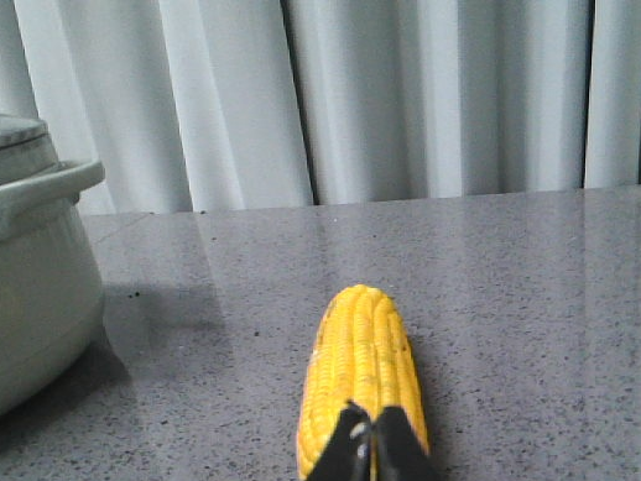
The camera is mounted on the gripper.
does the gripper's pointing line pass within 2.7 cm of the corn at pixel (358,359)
nope

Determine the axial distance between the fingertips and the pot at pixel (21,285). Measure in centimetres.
The pot at pixel (21,285) is 19.4 cm ahead.

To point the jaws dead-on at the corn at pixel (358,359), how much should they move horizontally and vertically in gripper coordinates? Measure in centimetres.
You'd move 0.5 cm left and 4.6 cm down.

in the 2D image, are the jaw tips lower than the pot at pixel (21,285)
Yep.

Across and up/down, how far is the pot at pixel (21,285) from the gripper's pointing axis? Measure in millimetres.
Move 176 mm left and 38 mm down.

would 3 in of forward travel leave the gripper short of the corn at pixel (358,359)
yep

